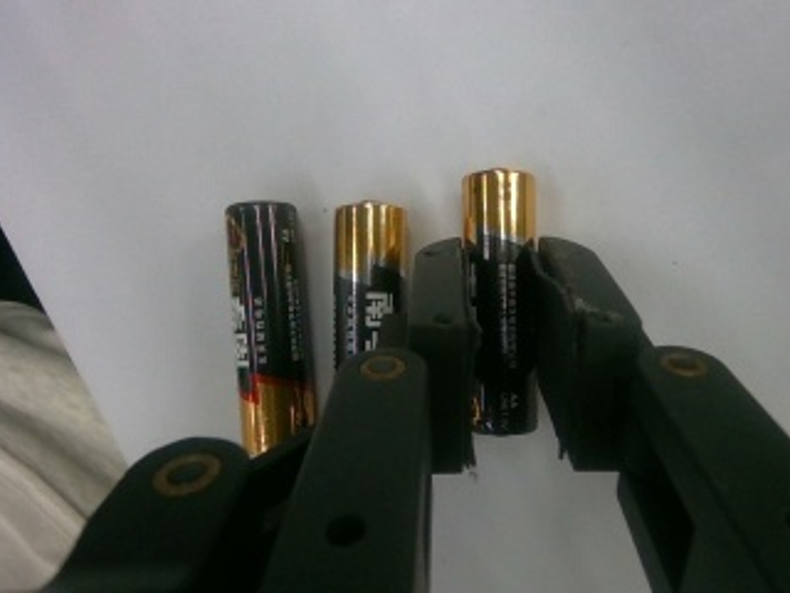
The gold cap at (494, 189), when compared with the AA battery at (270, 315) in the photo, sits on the right.
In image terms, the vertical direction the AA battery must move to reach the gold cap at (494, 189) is up.
